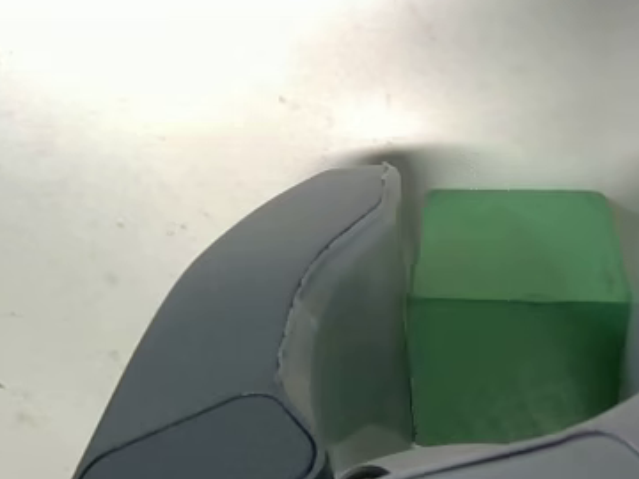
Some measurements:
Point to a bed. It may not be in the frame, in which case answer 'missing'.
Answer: missing
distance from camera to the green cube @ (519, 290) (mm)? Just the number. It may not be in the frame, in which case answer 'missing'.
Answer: 118
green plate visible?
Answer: no
